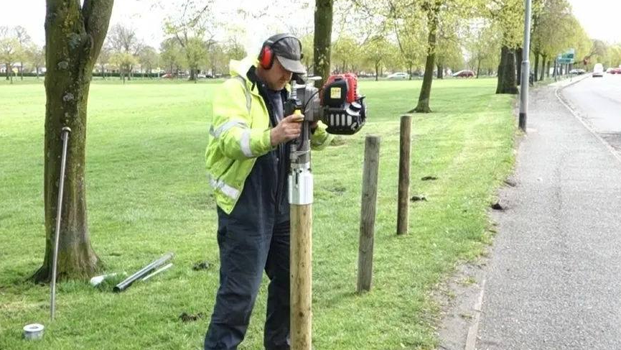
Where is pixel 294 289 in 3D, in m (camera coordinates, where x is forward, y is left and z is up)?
(3.55, 0.08, -0.58)

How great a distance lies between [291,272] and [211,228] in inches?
178

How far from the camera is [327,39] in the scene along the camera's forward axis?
50.0 ft

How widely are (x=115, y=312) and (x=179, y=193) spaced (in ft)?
18.5

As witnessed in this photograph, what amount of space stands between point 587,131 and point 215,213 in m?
13.2

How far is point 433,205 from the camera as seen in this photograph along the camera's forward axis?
348 inches

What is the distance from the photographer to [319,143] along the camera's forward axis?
417 centimetres

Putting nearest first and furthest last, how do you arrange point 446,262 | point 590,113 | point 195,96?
point 446,262 < point 590,113 < point 195,96

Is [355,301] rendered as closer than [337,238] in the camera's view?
Yes

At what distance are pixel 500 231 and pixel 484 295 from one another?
7.47ft

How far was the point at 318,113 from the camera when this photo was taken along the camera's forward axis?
3.54 m

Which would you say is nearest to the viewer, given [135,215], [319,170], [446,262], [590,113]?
[446,262]

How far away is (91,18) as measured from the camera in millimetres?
5749

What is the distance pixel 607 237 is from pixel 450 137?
32.3 ft

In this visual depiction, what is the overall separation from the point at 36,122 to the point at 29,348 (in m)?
24.0

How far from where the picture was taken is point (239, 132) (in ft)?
10.7

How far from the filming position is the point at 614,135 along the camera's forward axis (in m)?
17.8

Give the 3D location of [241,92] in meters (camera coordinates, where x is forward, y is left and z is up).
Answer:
(3.44, 0.34, 0.40)

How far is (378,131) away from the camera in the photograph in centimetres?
2046

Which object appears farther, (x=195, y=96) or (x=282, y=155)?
(x=195, y=96)

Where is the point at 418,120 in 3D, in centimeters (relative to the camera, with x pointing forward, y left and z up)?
(2370, -362, 182)

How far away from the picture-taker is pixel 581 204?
9.22 m

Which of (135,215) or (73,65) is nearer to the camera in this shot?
(73,65)
